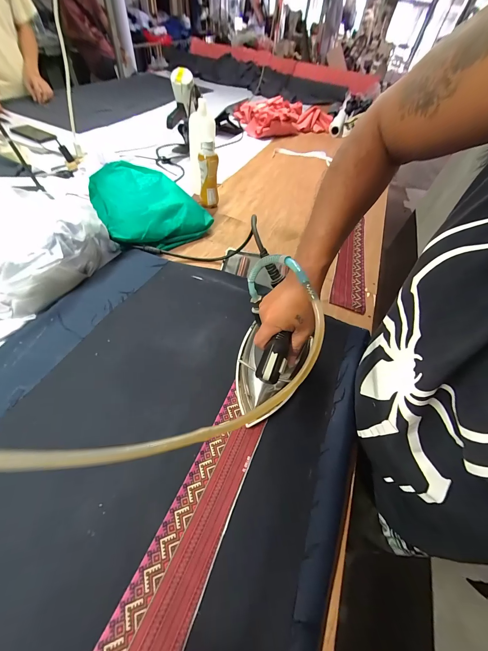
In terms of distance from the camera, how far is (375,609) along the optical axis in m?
0.552

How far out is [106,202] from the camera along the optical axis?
66.3cm

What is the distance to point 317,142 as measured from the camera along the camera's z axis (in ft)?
4.494

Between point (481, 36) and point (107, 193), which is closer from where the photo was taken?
point (481, 36)

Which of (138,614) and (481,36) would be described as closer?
(481,36)

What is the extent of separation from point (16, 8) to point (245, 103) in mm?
1079

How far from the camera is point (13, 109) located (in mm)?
1095

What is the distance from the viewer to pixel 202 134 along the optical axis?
0.797 metres

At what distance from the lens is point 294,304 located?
0.346 metres

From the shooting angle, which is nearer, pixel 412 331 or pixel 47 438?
pixel 412 331

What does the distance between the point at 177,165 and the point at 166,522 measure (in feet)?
3.764

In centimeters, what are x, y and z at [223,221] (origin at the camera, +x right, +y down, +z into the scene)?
(-6.5, -31.9, 77.8)

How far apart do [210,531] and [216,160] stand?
84.4 cm

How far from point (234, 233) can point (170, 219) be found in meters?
0.188

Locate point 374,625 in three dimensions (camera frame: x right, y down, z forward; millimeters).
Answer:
(275, 632, 533)

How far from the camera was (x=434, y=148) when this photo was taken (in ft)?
0.877

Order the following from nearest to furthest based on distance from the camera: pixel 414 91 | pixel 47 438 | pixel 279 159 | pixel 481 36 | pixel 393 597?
pixel 481 36
pixel 414 91
pixel 47 438
pixel 393 597
pixel 279 159

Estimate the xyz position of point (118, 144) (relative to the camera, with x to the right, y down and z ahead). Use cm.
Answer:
(-59.6, -86.2, 120.3)

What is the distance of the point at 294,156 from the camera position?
3.867ft

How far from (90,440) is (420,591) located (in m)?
0.774

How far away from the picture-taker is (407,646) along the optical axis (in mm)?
504

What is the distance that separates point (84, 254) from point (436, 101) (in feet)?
1.987

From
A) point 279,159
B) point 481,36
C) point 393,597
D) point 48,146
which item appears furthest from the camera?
point 279,159
